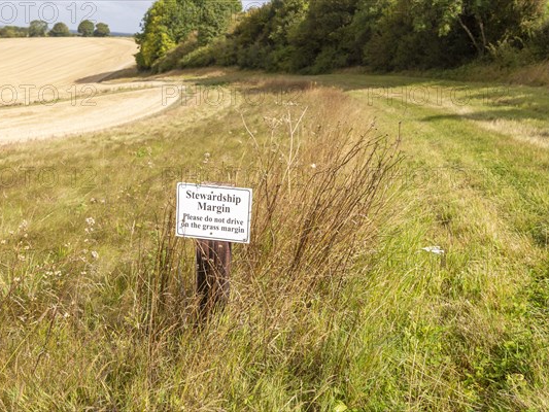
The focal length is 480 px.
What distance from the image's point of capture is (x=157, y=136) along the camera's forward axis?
13.0 meters

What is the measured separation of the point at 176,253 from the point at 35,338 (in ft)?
3.26

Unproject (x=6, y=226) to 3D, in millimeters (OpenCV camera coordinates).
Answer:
(-3198, 240, 5617)

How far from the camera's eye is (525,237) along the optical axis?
4.34 m

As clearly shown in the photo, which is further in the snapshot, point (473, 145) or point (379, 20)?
point (379, 20)

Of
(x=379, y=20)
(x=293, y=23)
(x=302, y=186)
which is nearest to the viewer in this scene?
(x=302, y=186)

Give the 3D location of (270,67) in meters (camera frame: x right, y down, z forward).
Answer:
(-0.41, -13.63, 46.94)

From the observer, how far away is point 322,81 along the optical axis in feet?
92.5

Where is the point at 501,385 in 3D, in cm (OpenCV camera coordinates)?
(124, 99, 265)

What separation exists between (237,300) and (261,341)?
295mm

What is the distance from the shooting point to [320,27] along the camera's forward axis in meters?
42.4

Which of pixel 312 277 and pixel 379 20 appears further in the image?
pixel 379 20

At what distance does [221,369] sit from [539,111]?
13.2m

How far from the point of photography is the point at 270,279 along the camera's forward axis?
10.2 feet

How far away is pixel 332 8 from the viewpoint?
41859 mm

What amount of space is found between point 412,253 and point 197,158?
19.9 ft

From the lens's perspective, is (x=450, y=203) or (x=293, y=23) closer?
(x=450, y=203)

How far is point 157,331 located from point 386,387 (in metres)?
1.35

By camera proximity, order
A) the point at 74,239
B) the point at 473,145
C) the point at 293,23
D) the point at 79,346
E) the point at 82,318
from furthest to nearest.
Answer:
the point at 293,23 > the point at 473,145 > the point at 74,239 > the point at 82,318 > the point at 79,346

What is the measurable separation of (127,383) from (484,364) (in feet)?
6.64

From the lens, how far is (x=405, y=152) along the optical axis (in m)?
7.88

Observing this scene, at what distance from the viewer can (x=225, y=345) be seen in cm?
262

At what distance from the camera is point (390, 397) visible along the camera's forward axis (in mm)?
2549
